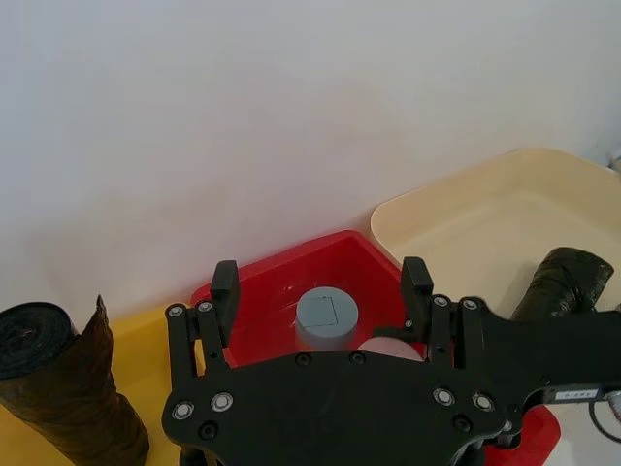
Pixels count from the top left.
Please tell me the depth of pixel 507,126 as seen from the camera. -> about 19.3 inches
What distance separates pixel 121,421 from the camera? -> about 9.8 inches
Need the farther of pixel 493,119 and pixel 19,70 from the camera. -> pixel 493,119
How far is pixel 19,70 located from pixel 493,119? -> about 18.3 inches
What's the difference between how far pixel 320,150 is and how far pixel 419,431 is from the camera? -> about 10.0 inches
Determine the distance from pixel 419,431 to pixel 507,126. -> about 19.6 inches
